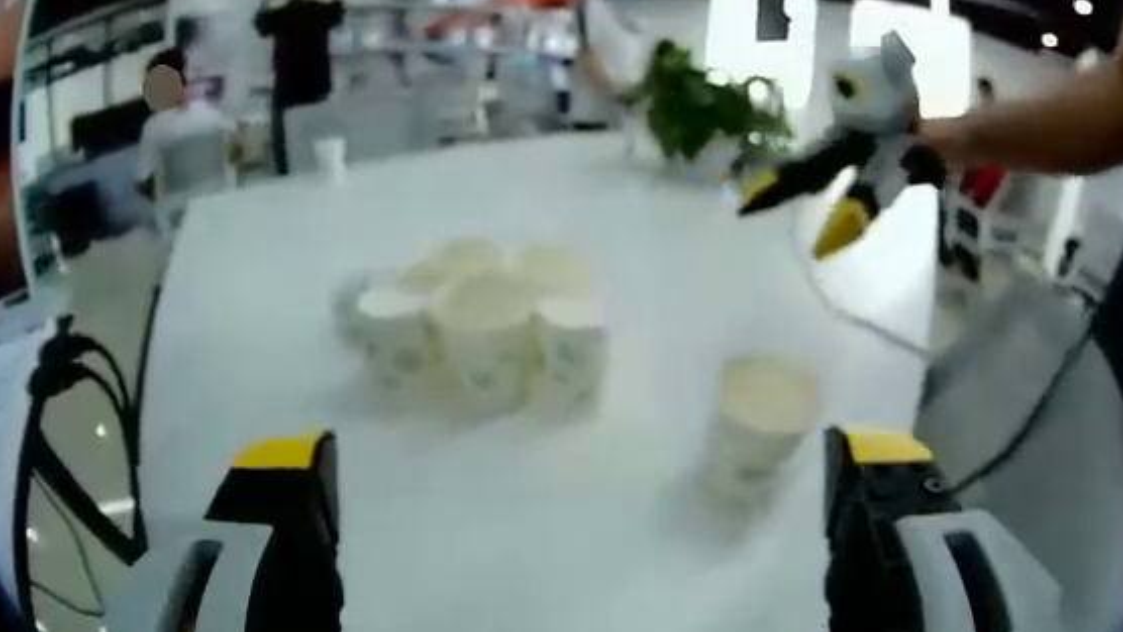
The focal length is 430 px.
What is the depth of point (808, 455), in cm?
26.2
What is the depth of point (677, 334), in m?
0.414
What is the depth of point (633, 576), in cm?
18.7
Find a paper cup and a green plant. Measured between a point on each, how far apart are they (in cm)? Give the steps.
Paper cup: pixel (481, 316), depth ≈ 28.3 cm
Green plant: pixel (693, 108), depth ≈ 85.1 cm
Gap in the image plane ≈ 48.0 cm
Depth gap = 85.1 - 28.3 = 56.8 cm
Total distance = sqrt(gap in the image plane^2 + depth gap^2) = sqrt(48.0^2 + 56.8^2) = 74.4 cm
